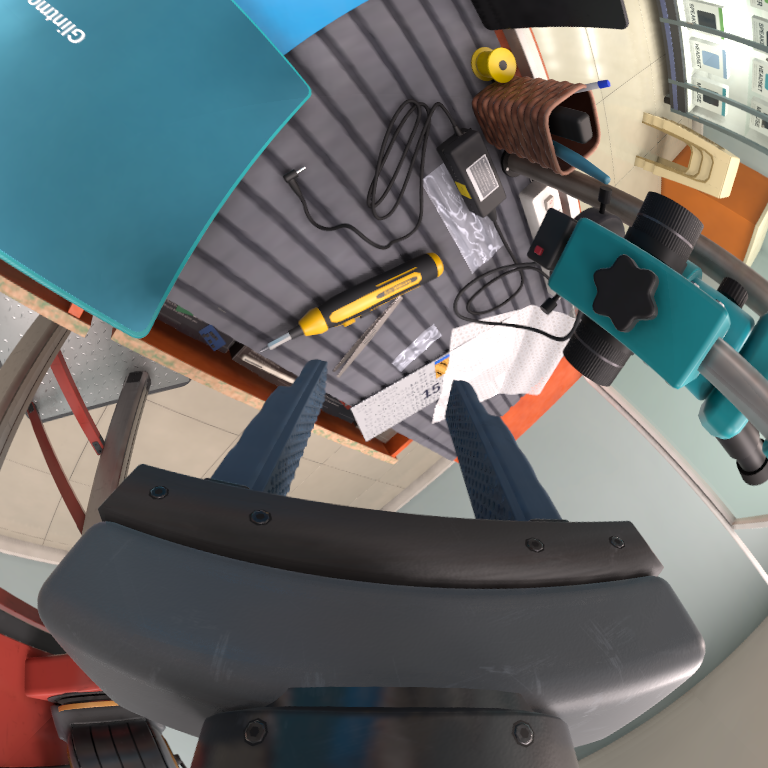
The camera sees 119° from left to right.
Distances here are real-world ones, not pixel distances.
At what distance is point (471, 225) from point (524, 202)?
0.09 metres

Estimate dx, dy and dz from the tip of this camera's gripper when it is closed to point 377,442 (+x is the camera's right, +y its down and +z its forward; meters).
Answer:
(-0.016, 0.125, 0.594)

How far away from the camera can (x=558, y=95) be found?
0.24 meters

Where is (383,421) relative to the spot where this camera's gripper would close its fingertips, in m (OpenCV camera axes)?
(-0.003, 0.060, 0.416)

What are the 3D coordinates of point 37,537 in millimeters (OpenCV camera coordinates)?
(-1841, 816, 1220)

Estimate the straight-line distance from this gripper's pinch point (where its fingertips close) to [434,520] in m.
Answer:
0.14

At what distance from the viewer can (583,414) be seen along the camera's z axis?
235.0cm

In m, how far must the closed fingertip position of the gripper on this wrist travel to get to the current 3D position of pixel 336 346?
0.27

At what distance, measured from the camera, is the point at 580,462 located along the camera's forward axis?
88.36 inches

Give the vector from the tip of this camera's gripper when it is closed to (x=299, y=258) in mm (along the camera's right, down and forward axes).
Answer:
(-90, -133, 153)

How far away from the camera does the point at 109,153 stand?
129 millimetres

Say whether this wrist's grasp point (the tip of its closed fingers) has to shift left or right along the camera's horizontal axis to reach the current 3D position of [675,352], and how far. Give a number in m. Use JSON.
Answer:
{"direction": "right", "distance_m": 0.136}

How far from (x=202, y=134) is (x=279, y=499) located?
0.715ft

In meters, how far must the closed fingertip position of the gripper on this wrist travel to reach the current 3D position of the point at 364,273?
0.25

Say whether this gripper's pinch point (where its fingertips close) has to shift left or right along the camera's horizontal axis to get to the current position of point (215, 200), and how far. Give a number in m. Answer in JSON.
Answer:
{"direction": "left", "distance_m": 0.105}

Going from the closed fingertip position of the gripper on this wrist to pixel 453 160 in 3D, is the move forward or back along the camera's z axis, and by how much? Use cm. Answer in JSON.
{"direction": "forward", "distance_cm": 12.7}

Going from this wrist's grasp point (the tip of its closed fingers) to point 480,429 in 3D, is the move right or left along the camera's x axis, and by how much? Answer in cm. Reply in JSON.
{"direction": "right", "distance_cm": 3.8}

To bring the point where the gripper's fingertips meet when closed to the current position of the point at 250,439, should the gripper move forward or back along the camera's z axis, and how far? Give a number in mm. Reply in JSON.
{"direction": "back", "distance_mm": 94}

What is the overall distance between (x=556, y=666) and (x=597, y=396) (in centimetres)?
274.1

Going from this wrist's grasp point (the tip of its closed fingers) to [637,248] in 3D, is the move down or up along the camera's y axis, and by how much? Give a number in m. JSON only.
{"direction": "up", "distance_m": 0.072}
